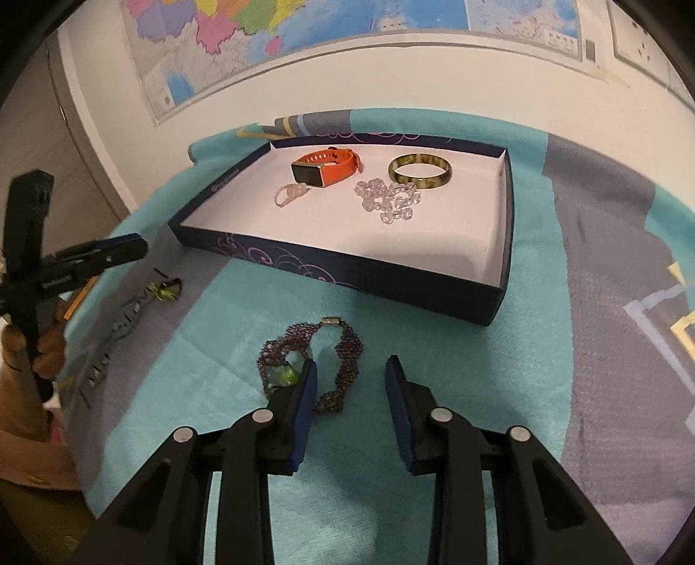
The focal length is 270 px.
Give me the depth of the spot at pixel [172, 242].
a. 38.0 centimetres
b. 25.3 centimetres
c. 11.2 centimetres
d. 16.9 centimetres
b
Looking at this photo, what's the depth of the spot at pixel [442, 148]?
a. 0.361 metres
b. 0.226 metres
b
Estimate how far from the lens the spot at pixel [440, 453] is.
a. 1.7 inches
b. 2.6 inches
b
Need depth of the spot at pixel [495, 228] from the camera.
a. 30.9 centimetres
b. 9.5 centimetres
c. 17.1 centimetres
c
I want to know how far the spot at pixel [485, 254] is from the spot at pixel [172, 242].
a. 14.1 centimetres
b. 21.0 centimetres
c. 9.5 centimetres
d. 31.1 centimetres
d
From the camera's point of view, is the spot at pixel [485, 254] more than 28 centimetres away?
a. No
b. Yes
a
